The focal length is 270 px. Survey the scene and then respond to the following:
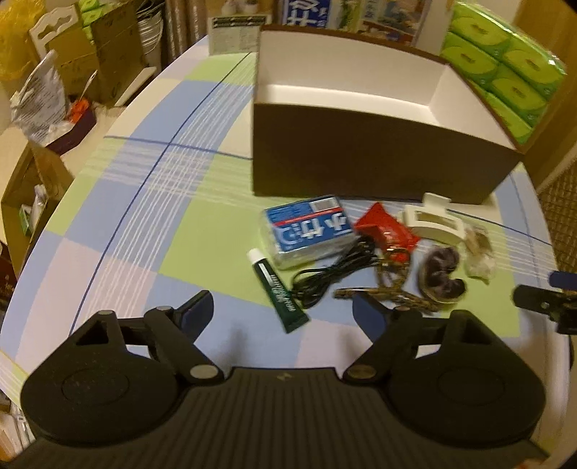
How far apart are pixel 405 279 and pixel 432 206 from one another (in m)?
0.101

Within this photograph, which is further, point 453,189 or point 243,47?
point 243,47

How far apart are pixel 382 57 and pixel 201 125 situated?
319 millimetres

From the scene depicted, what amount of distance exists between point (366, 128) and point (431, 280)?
0.517ft

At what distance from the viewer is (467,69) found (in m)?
0.402

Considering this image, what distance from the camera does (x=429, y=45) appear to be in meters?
0.437

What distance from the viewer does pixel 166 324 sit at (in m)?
0.085

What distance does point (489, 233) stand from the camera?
1.022 feet

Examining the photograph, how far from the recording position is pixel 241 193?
0.303 metres

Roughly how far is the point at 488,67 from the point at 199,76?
590 millimetres

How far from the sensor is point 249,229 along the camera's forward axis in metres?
0.281

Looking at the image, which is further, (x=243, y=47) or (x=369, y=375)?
(x=243, y=47)

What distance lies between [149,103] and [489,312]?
59.1 cm

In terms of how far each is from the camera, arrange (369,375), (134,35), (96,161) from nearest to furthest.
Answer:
(369,375), (96,161), (134,35)

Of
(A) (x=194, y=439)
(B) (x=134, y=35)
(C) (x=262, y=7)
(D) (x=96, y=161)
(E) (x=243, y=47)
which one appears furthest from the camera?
(B) (x=134, y=35)

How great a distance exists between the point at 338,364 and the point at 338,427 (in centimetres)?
19.4

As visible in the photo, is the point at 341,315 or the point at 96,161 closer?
the point at 341,315

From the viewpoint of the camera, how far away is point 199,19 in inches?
44.15

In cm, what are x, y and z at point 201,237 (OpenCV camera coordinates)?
(-8.5, 0.7, 26.9)

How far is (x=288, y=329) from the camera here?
22.7cm

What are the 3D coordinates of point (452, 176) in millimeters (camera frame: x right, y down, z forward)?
(205, -66, 279)

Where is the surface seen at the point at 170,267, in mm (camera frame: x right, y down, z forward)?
(-112, 36, 249)

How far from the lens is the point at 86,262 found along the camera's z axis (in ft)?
0.781
